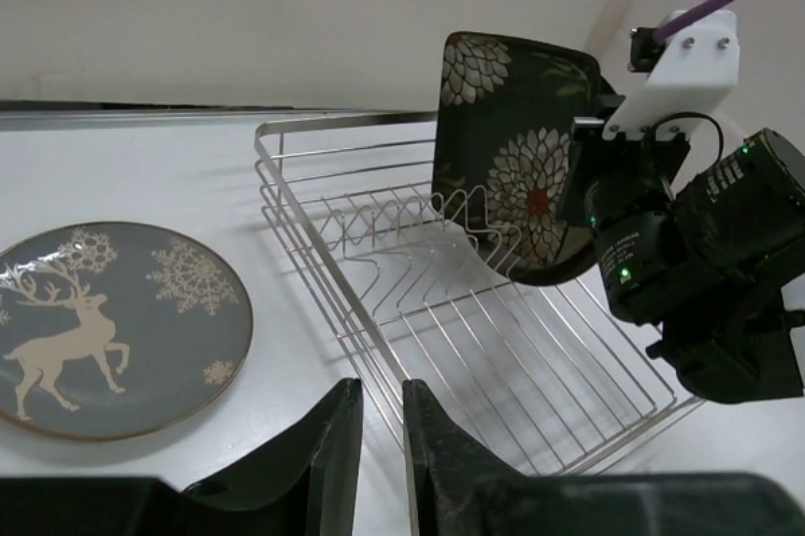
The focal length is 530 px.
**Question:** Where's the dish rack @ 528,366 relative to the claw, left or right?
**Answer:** Right

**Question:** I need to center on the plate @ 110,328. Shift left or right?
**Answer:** Left

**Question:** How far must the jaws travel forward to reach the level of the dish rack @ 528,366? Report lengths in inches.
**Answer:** 9.1 in

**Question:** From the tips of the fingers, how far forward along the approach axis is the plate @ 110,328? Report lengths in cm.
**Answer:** 18.5 cm

